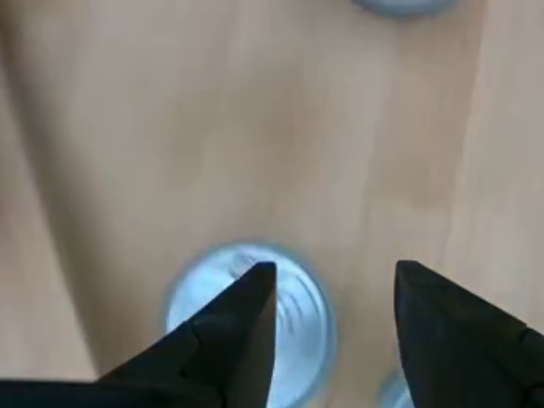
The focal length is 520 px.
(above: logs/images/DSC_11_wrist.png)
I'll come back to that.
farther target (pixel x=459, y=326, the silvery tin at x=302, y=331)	the silvery tin at x=302, y=331
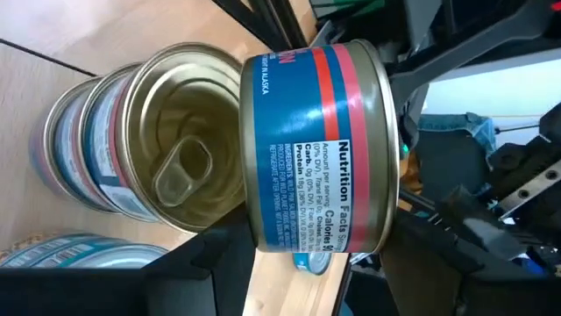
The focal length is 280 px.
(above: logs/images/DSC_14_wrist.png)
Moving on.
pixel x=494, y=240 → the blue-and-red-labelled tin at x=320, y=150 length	19.8 centimeters
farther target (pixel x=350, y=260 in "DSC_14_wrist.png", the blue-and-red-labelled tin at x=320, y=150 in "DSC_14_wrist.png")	pixel x=350, y=260 in "DSC_14_wrist.png"
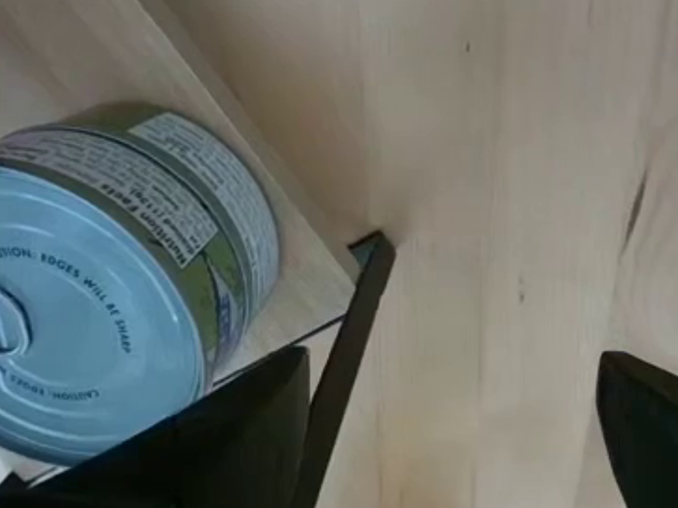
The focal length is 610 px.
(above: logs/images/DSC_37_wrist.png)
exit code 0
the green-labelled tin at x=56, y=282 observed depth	14.6 centimeters
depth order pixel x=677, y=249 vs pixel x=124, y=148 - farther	pixel x=677, y=249
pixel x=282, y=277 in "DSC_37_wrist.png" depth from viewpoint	20.1 centimeters
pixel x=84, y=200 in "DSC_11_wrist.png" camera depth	30.4 centimeters
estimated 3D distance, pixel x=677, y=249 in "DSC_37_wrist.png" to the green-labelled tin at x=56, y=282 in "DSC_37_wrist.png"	19.9 centimeters
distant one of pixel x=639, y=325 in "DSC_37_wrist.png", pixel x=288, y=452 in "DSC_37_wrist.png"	pixel x=639, y=325 in "DSC_37_wrist.png"
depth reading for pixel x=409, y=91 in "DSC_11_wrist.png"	28.4 centimeters
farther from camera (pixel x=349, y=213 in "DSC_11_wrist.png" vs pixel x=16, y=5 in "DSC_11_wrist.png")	pixel x=16, y=5 in "DSC_11_wrist.png"
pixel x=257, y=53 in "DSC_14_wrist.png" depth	41.8 centimeters
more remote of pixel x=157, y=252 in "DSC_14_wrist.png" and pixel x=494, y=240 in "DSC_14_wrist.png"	pixel x=494, y=240 in "DSC_14_wrist.png"
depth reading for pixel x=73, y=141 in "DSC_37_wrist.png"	14.9 centimeters
